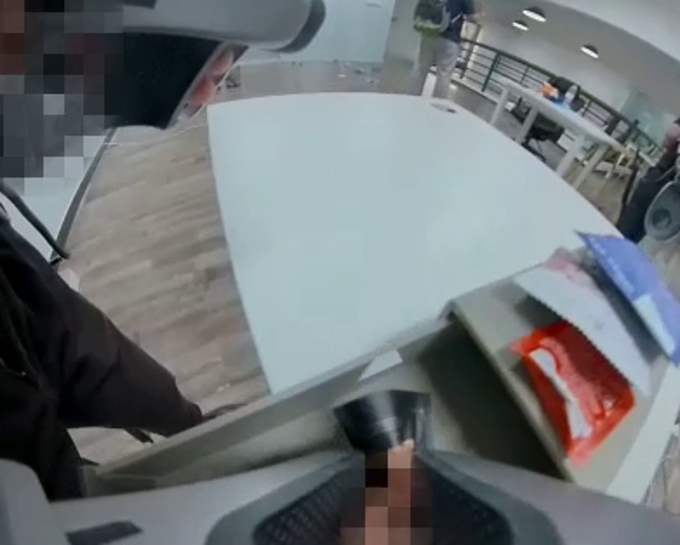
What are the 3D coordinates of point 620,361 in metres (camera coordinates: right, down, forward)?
(0.123, 0.034, 0.071)

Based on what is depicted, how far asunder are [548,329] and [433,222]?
0.184 meters

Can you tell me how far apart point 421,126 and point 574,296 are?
459mm

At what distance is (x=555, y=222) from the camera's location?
30.1 cm

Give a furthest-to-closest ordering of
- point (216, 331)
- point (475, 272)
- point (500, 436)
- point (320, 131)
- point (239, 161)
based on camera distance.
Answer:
point (216, 331) > point (320, 131) > point (239, 161) > point (475, 272) > point (500, 436)

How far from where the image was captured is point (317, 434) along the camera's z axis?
123mm

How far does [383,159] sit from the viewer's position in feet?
1.130

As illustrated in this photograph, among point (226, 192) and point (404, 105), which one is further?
point (404, 105)

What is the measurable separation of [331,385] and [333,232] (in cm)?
15.2

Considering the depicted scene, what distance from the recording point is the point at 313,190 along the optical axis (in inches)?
11.05

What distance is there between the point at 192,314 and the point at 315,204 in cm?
99.2

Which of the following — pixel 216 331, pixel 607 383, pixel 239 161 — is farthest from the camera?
pixel 216 331

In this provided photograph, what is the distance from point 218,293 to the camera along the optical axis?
1.102 meters

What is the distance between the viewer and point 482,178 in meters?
0.346

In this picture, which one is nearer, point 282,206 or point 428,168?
point 282,206

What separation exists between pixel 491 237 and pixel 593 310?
0.593ft

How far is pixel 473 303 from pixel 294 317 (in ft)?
0.385

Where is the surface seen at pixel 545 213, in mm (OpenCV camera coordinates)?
(288, -98, 311)

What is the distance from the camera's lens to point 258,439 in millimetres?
122

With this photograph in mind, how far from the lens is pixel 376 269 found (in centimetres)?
21.4

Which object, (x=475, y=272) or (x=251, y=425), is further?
(x=475, y=272)

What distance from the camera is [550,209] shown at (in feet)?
1.053

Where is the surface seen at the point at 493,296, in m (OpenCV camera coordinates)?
(0.074, 0.010, 0.114)
